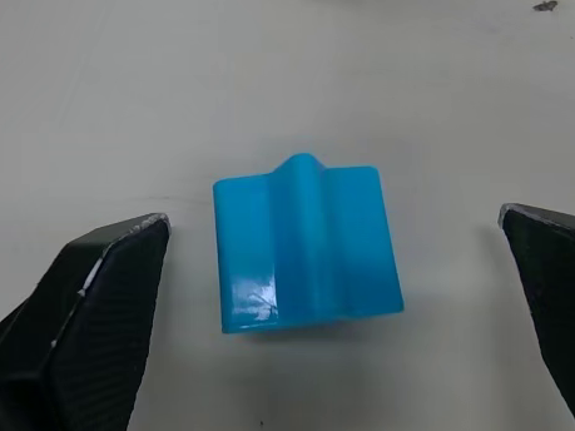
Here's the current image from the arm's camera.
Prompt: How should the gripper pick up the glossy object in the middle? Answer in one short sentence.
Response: Close the fingers evenly on its opposite sides and hold firmly, as its smooth surface may slip.

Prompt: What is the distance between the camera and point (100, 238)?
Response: 7.9 centimetres, roughly.

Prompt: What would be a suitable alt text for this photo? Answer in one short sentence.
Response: A shiny blue block with a raised ridge sits on a pale surface between two gripper fingers.

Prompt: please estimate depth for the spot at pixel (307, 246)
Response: The camera is 8.4 centimetres from the spot at pixel (307, 246).

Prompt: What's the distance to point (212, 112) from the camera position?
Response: Close to 11.5 centimetres.

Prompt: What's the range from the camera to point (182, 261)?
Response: Its depth is about 10.4 centimetres.

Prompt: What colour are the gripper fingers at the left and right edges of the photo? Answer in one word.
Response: Black

